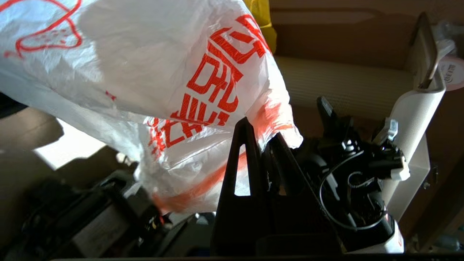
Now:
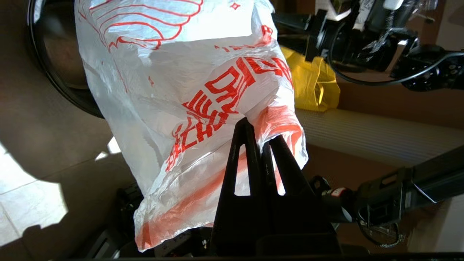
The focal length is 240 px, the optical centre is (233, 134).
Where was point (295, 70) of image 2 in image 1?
hidden
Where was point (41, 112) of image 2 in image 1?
out of view
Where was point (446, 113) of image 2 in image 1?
[371, 51]
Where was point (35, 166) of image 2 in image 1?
out of view
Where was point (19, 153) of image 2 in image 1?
out of view
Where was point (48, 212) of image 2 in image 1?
out of view
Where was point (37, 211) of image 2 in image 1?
out of view
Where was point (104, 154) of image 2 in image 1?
out of view
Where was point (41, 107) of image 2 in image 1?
out of view
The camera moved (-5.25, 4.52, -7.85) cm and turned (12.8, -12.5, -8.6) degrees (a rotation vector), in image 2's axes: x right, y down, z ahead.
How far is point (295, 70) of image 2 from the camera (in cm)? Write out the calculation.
In image 1: hidden, so can't triangulate
Depth by eye ≈ 79.4 cm
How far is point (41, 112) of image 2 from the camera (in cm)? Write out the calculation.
In image 1: out of view, so can't triangulate
Depth by eye ≈ 52.7 cm
